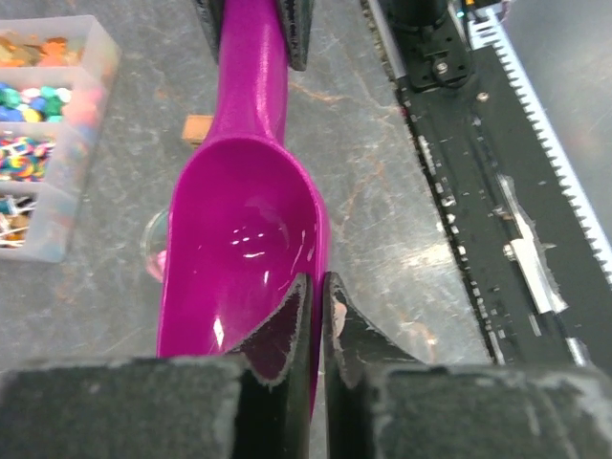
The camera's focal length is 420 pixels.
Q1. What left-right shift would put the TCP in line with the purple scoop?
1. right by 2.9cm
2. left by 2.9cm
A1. 2. left by 2.9cm

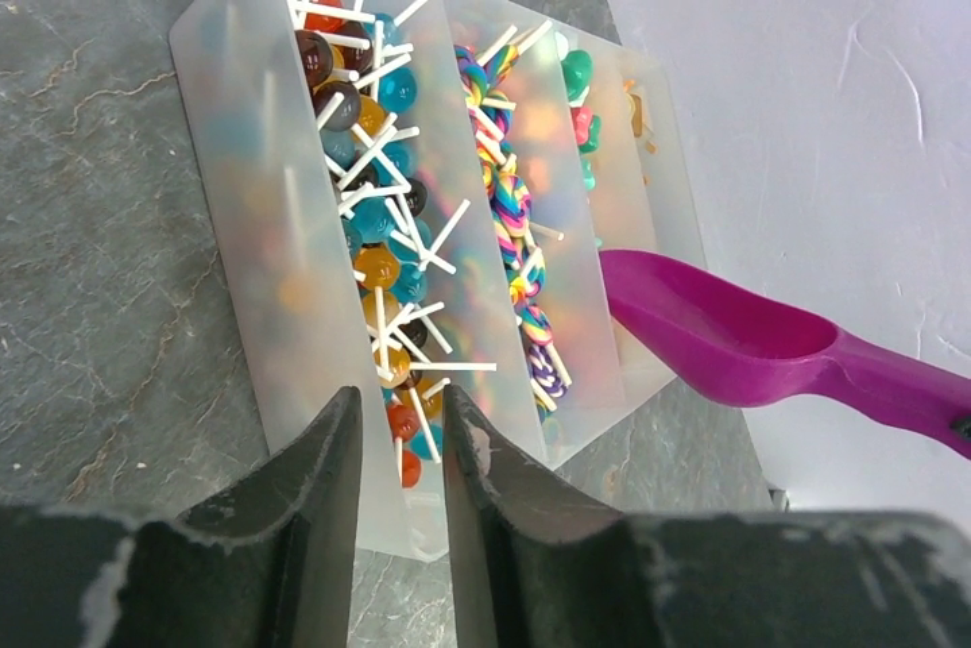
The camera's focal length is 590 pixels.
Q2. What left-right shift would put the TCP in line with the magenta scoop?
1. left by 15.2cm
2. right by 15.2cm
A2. 2. right by 15.2cm

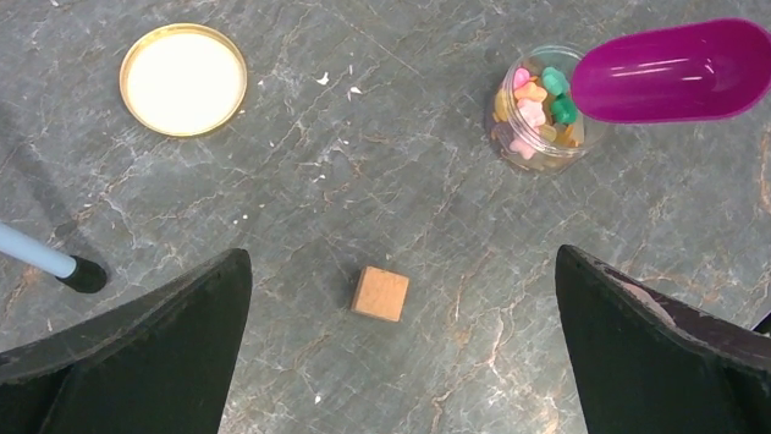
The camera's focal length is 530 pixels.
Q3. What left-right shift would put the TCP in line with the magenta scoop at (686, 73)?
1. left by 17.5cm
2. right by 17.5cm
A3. 2. right by 17.5cm

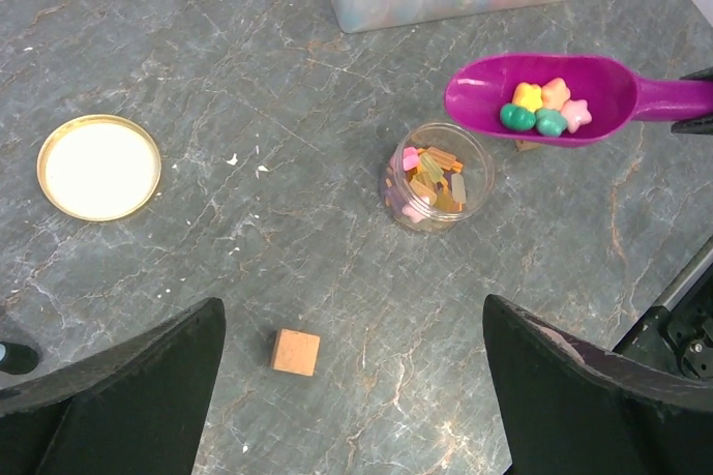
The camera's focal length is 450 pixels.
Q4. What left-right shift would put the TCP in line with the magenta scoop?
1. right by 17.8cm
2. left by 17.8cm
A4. 1. right by 17.8cm

